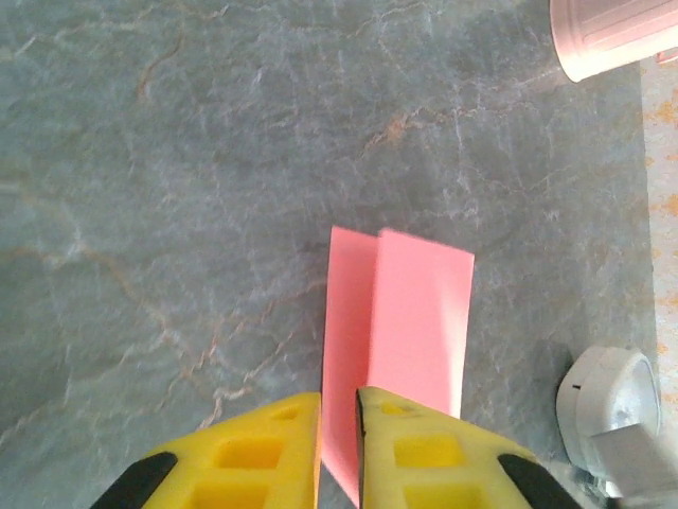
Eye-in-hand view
<question>how should the end effector move to reach the pink cup at [614, 36], relative to itself
Reply in plain English.</question>
<answer>From the current fingertip position, the pink cup at [614, 36] is reached by moving 23.1cm right, 8.6cm up and 32.9cm forward.</answer>
<question>What's the lateral misalignment of the folded paper at [418, 308] relative to the jaws? Reply in plain English.</question>
<answer>The side-to-side move that centers the gripper on the folded paper at [418, 308] is 3.4cm right.</answer>
<question>What forward advance puts the fingertips level with the folded paper at [418, 308]? Reply in plain English.</question>
<answer>The gripper's remaining advance to be level with the folded paper at [418, 308] is 8.4cm.</answer>
